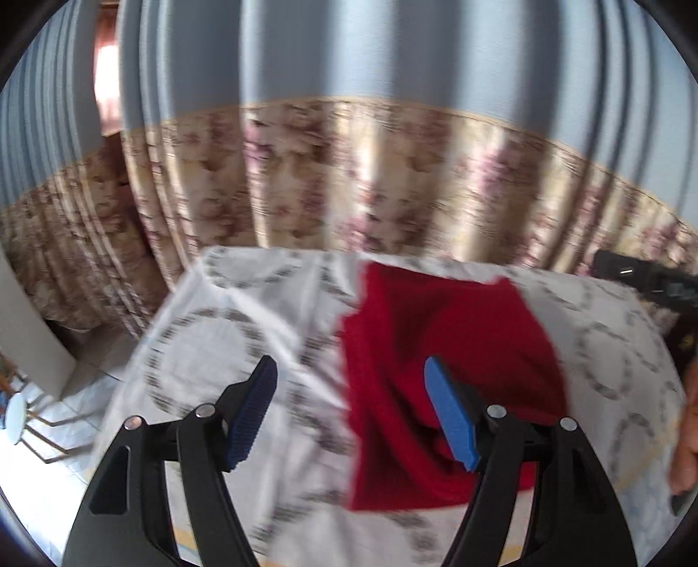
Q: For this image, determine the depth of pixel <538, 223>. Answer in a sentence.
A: From the viewpoint of this photo, pixel <538, 223> is 0.50 m away.
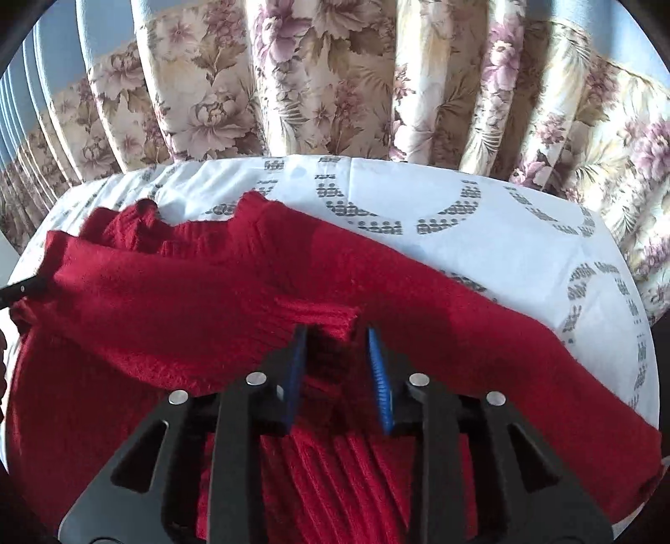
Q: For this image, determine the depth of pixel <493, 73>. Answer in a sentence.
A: From the viewpoint of this photo, pixel <493, 73> is 0.21 m away.
